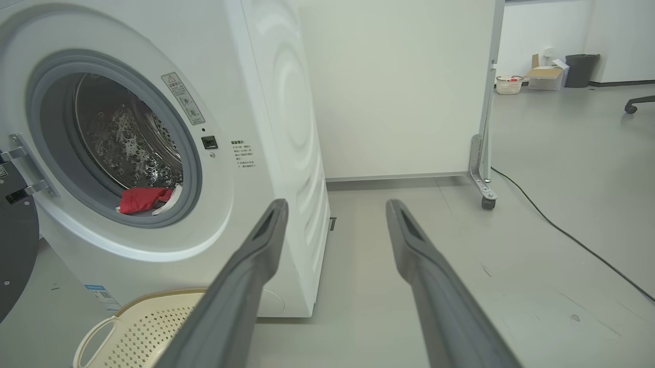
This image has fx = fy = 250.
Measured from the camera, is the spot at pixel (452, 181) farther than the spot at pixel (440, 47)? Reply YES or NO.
YES
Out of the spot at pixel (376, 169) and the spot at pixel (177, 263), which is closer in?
the spot at pixel (177, 263)
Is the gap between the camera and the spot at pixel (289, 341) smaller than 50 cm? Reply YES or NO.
NO
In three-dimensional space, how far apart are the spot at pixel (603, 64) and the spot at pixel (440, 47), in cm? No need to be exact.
approximately 325 cm
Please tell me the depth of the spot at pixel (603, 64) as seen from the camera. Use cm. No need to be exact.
approximately 253 cm
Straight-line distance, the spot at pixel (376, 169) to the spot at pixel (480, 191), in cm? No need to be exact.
approximately 42 cm
